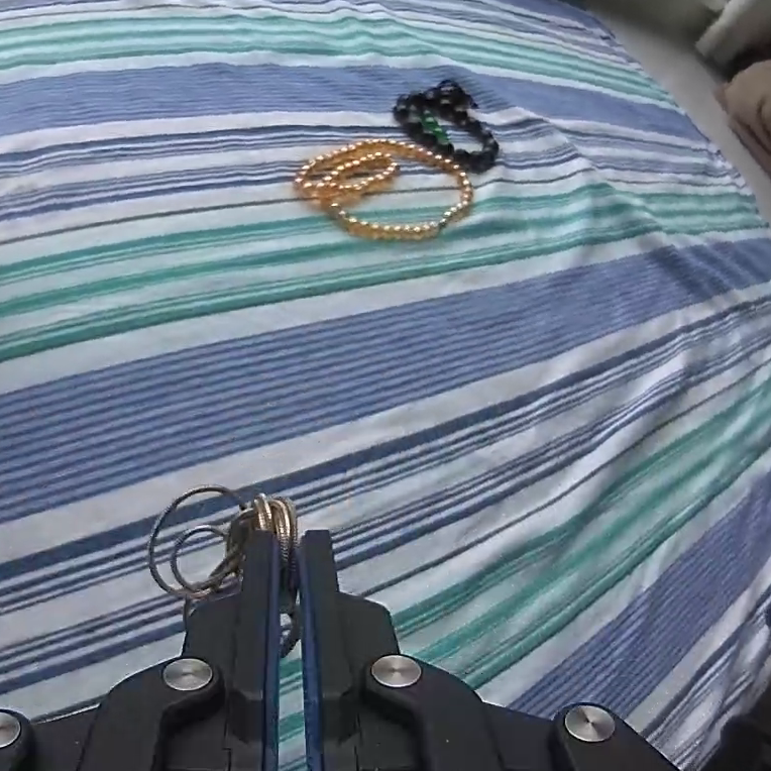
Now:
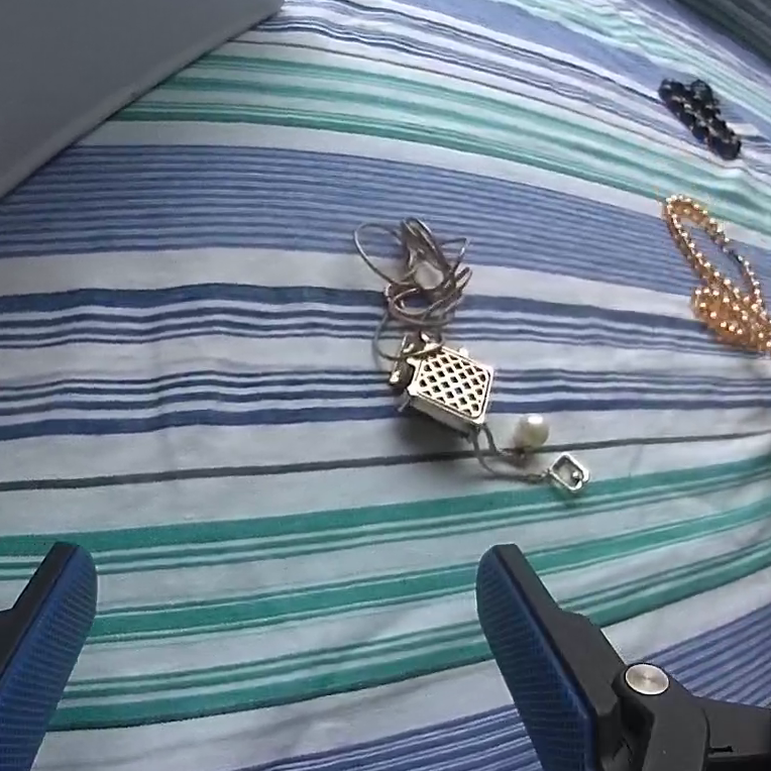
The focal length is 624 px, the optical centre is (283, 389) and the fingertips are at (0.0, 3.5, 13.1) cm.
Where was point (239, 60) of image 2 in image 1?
out of view
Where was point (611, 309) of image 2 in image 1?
[289, 474]
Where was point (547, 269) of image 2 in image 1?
[212, 456]
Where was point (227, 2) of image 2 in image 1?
out of view
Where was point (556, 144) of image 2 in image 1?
[235, 269]
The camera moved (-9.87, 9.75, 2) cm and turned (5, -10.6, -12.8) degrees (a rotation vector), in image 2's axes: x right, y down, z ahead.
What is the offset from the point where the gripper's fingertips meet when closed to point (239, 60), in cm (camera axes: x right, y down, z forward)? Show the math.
Same point in image 1: out of view, so can't triangulate
Depth by eye ≈ 25.2 cm
Right of the camera ≈ -1.9 cm
Down from the camera ≈ -14.8 cm
From the fingertips = (right, down, depth) − fingertips = (-1.9, -14.8, 25.2) − (0.0, 3.5, 13.1) = (-1.9, -18.3, 12.1) cm
Between the fingers? no
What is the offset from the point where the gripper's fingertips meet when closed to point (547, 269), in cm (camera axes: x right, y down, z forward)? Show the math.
Same point in image 1: (212, 456)
Lens distortion: too large to triangulate
Depth by eye ≈ 23.6 cm
Right of the camera ≈ 10.8 cm
Down from the camera ≈ -4.9 cm
From the fingertips = (right, down, depth) − fingertips = (10.8, -4.9, 23.6) − (0.0, 3.5, 13.1) = (10.8, -8.4, 10.5) cm
Between the fingers? no
